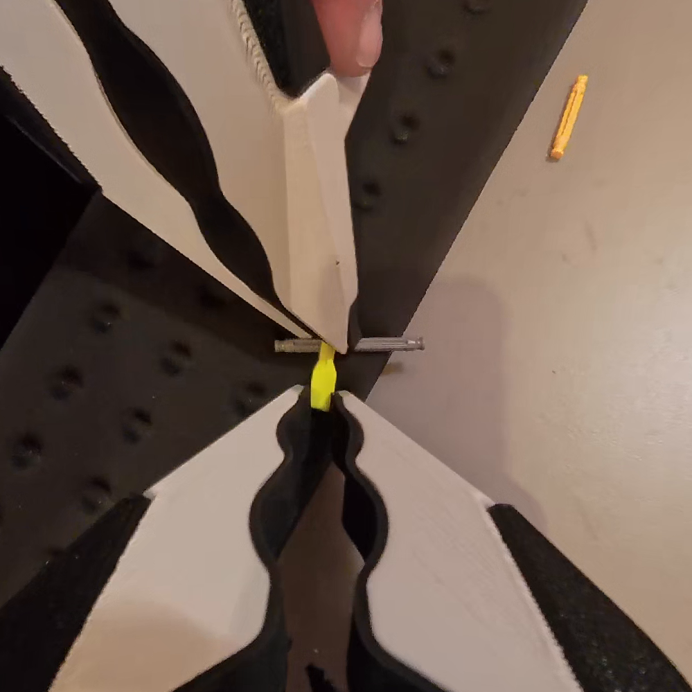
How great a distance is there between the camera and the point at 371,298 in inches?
6.25

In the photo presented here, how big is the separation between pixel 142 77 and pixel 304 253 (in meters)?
0.048

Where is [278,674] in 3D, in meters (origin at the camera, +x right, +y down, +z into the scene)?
(-0.009, 0.045, 0.069)

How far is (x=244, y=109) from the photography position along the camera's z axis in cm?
10.6

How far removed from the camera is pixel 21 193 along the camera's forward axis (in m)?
0.226

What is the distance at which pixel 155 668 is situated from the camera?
0.060m

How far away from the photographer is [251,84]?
10.2cm

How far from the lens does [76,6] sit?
0.360 feet

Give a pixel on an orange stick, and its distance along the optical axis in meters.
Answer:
(568, 118), 0.183 meters

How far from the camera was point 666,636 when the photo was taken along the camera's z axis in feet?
0.452

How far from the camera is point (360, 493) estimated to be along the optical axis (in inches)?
3.84

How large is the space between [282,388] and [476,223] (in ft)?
0.261

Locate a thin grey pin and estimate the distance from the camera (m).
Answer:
[386,346], 0.157 m

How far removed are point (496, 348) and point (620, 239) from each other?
0.048m

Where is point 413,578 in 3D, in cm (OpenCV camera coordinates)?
(1.0, 3.4, 7.5)
